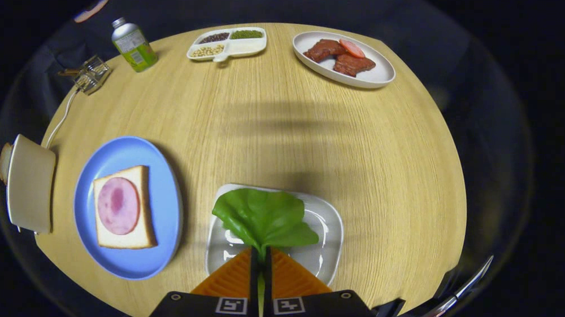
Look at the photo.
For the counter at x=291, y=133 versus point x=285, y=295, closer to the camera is point x=285, y=295.
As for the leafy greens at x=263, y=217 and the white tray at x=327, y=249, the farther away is the white tray.
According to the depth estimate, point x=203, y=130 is 22.4 centimetres from the camera.
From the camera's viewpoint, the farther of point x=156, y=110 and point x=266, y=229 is point x=156, y=110.
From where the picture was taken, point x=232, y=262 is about 10.5 centimetres away.
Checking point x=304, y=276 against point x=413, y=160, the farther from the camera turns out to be point x=413, y=160.
